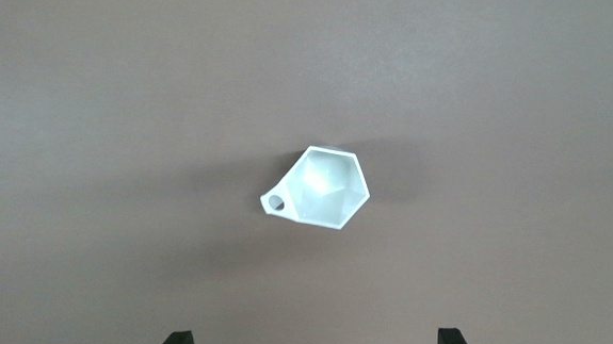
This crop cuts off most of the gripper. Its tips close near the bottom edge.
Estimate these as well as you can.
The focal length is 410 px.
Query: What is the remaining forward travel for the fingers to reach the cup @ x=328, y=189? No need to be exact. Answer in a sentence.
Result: Measured along the approach axis, the fingertips are short of the cup @ x=328, y=189 by 321 mm.
